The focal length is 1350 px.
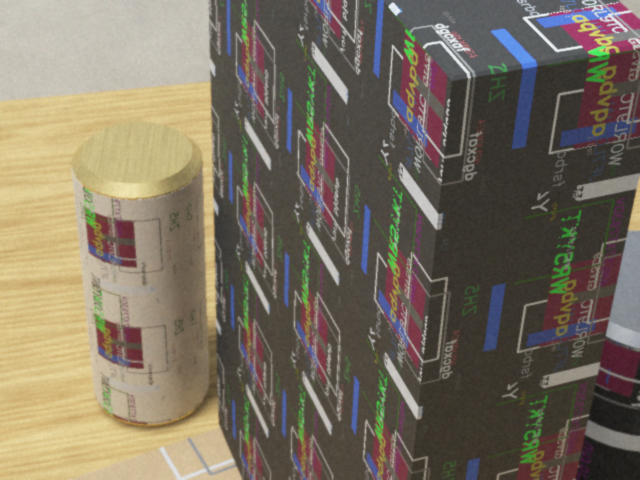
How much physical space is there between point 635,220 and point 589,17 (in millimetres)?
446

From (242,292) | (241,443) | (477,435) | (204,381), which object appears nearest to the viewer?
(477,435)

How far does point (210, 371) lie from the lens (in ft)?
2.101

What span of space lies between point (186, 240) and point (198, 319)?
0.156 feet

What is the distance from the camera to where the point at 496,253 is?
330 mm

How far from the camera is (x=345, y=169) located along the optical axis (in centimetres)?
37.2

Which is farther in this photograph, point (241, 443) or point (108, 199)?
point (241, 443)

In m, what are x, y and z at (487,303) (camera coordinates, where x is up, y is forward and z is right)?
(-0.016, 0.339, 0.042)

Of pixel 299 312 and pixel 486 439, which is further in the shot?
pixel 299 312

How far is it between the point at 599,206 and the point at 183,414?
317mm

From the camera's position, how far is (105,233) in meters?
0.542

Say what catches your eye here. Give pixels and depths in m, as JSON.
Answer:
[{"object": "can", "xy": [143, 270], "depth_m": 0.551}]

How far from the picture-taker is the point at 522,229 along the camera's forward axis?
12.91 inches

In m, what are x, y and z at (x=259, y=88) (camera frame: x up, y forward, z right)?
(0.049, 0.439, -0.020)

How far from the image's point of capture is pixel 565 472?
0.394 meters

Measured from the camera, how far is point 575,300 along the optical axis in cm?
35.0

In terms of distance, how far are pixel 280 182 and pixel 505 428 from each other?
4.53 inches

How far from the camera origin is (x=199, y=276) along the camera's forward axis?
1.883ft
